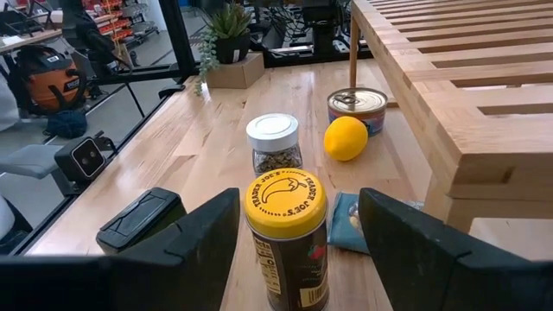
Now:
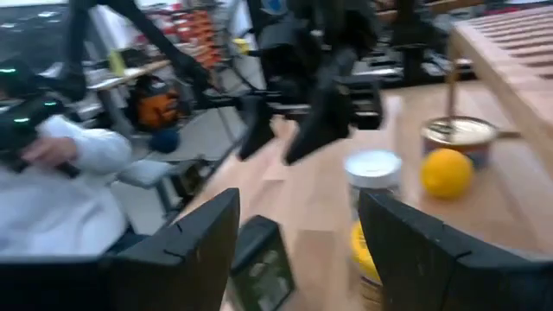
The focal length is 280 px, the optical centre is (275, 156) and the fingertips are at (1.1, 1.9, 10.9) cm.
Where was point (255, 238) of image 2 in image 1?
[151, 211]
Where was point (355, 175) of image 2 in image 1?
[257, 140]
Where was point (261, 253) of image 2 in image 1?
[158, 227]
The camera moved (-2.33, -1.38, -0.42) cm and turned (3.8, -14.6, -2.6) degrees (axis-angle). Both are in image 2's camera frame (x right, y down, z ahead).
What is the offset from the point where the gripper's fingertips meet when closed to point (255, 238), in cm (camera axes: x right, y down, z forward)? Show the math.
In image 1: (151, 211)
Lens distortion: small
With the camera's turn undone = (151, 211) rotated by (-3.8, 14.6, 2.6) degrees = (226, 222)
Parallax in x = 226 - 255 = -29 px
Pixels from centre = 226 - 275 = -49 px
Depth = (focal length × move right - pixels from centre × move ahead) / parallax = (280 × (-2.33) - (-49) × (-0.42)) / (-29) = (-652.4 - 20.58) / (-29) = -672.98 / (-29) = 23.2 cm
Right of the camera = (x - centre x) × depth / focal length = (255 - 275) × 23.2 / 280 = -1.7 cm
Down from the camera = (y - centre y) × depth / focal length = (238 - 156) × 23.2 / 280 = 6.8 cm
From the fingertips = (right, down, depth) - fingertips = (-1.7, 6.8, 23.2) - (1.1, 1.9, 10.9) = (-2.8, 4.9, 12.3) cm
Between the fingers? no
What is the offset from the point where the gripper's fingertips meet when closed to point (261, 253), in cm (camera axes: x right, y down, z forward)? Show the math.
In image 1: (158, 227)
Lens distortion: small
With the camera's turn undone = (158, 227) rotated by (-3.8, 14.6, 2.6) degrees = (231, 238)
Parallax in x = 231 - 261 = -30 px
Pixels from centre = 231 - 275 = -44 px
Depth = (focal length × move right - pixels from centre × move ahead) / parallax = (280 × (-2.33) - (-44) × (-0.42)) / (-30) = (-652.4 - 18.48) / (-30) = -670.88 / (-30) = 22.4 cm
Right of the camera = (x - centre x) × depth / focal length = (261 - 275) × 22.4 / 280 = -1.1 cm
Down from the camera = (y - centre y) × depth / focal length = (253 - 156) × 22.4 / 280 = 7.8 cm
From the fingertips = (right, down, depth) - fingertips = (-1.1, 7.8, 22.4) - (1.1, 1.9, 10.9) = (-2.2, 5.9, 11.5) cm
Between the fingers? no
